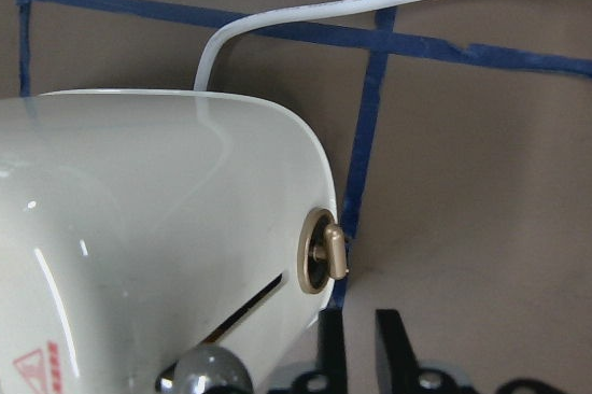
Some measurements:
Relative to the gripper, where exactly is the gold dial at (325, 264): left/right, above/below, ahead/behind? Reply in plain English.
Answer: Shift 0.4 inches left, 0.2 inches up and 2.7 inches forward.
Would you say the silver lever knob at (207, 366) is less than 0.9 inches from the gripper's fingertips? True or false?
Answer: false
